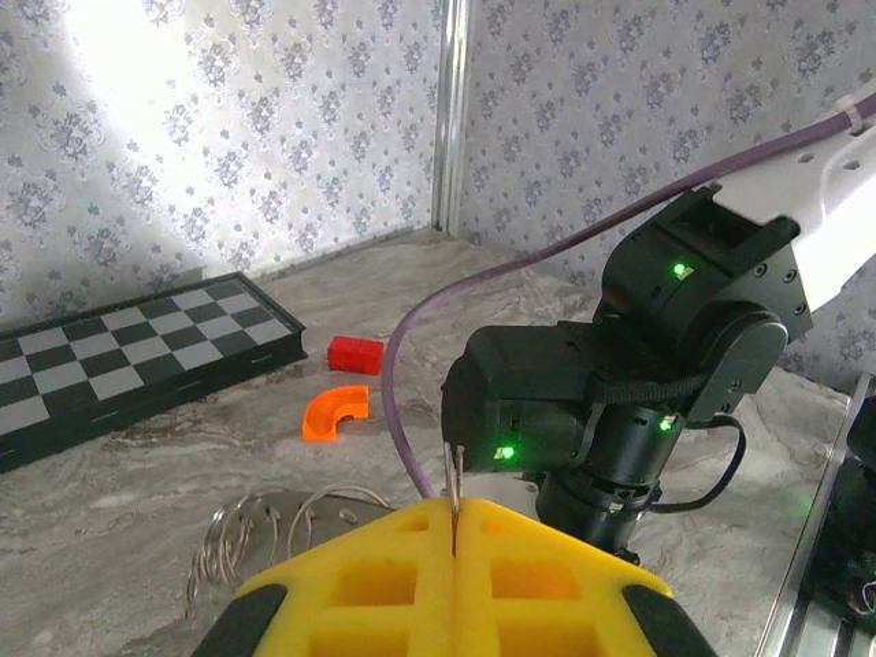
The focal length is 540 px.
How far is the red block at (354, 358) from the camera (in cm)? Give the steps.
Physical size ≈ 3.8 cm
Opposite edges: (353, 370), (357, 338)
Size in the image = √((357 − 353)² + (370 − 338)²) = 32 px
Distance from the camera = focal length × physical size ÷ size in the image = 540 × 3.8 ÷ 32 = 64.1 cm
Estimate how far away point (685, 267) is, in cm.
23.7
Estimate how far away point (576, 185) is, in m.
0.89
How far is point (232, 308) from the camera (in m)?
0.65
